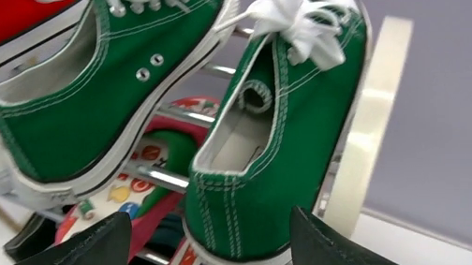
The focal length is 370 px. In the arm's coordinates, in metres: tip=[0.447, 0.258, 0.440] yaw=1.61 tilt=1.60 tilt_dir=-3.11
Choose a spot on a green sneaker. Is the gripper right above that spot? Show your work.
Green sneaker: at (146, 33)
Spot straight below the gripper: (213, 250)
Offset right in the picture ~ -0.042 m
Offset up in the picture ~ 0.138 m
Picture right, in the arm's axes = (cos(yaw), sin(yaw)) = (cos(1.61), sin(1.61)) = (-0.039, 0.999)
Picture up, in the arm's axes = (-sin(yaw), cos(yaw)) = (-0.999, -0.039)
Move = offset right * picture right + offset up * picture up = -0.042 * (-0.039, 0.999) + 0.138 * (-0.999, -0.039) = (-0.136, -0.047) m
Target = tip + move = (0.447, 0.258) + (-0.136, -0.047) = (0.311, 0.211) m
Length of the move = sqrt((-0.136)**2 + (-0.047)**2) = 0.144 m
Lined up (within 0.02 m)? 0.144 >= 0.02, so no
